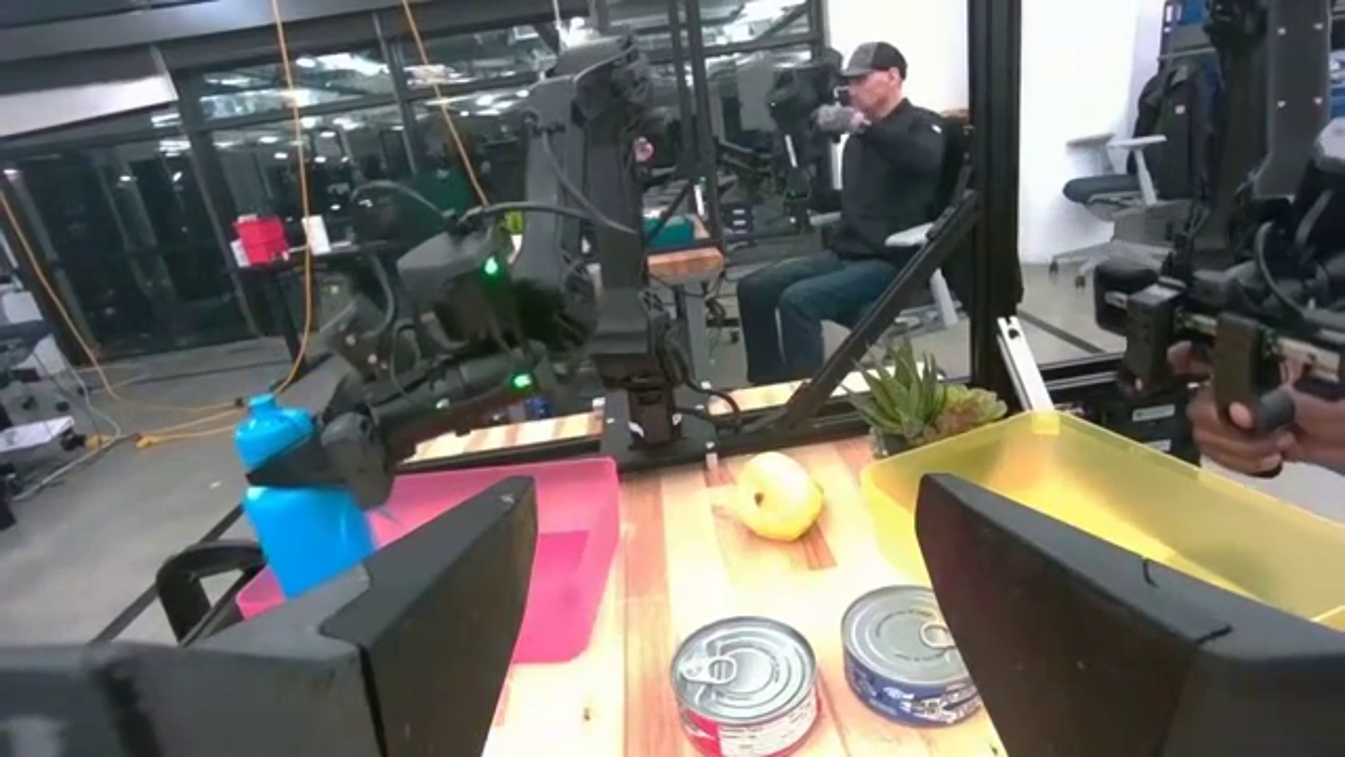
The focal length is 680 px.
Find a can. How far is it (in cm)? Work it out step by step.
Location: (745, 663)
Opposite edges: (673, 686), (816, 686)
Size in pixels = 816 - 673 = 143 px
Physical size ~ 8.1 cm
Depth = focal length * physical size / size in pixels = 680 * 8.1 / 143 = 38.5 cm
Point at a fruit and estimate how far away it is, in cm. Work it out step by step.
Location: (778, 505)
Opposite edges: (740, 473), (813, 522)
Size in pixels = sqrt((813 - 740)**2 + (522 - 473)**2) = 88 px
Physical size ~ 7.1 cm
Depth = focal length * physical size / size in pixels = 680 * 7.1 / 88 = 54.9 cm
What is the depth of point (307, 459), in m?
0.449
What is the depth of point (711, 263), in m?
1.871
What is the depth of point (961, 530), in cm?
9.4
